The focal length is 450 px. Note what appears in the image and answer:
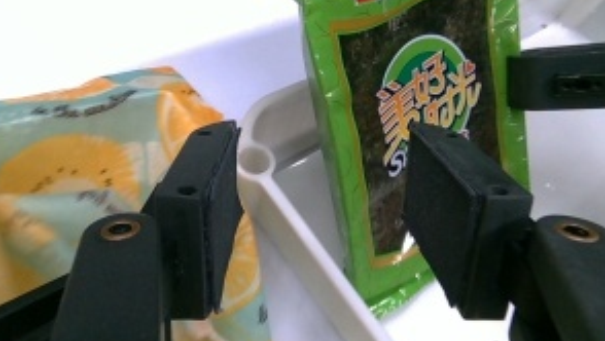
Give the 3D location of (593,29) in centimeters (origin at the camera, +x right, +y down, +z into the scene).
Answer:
(21.8, -10.6, 33.4)

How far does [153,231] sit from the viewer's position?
2.94 inches

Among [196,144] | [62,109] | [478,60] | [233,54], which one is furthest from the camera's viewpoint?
[233,54]

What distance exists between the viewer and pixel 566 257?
0.227 ft

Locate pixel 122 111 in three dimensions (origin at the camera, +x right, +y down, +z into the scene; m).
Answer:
(-0.065, -0.021, 0.158)

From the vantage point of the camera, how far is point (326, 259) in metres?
0.155

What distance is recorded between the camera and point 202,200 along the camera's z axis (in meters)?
0.080

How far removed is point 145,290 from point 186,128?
11.0cm

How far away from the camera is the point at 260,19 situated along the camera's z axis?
0.267m

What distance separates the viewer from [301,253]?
163mm

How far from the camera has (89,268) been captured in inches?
2.58

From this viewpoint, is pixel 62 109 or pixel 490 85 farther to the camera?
pixel 490 85

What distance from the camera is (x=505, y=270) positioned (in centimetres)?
8.4

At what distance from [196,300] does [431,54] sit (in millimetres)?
133

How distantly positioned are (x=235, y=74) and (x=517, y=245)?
7.30 inches

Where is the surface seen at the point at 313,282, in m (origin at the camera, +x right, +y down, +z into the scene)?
(0.004, 0.042, 0.168)

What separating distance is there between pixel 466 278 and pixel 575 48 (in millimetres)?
144

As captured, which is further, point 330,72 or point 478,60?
point 478,60

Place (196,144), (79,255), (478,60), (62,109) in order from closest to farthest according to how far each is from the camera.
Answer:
(79,255)
(196,144)
(62,109)
(478,60)

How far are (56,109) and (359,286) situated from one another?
12.8 centimetres

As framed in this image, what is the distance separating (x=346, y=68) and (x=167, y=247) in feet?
0.329

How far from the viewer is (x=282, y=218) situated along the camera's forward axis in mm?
161

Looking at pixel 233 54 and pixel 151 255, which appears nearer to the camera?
pixel 151 255
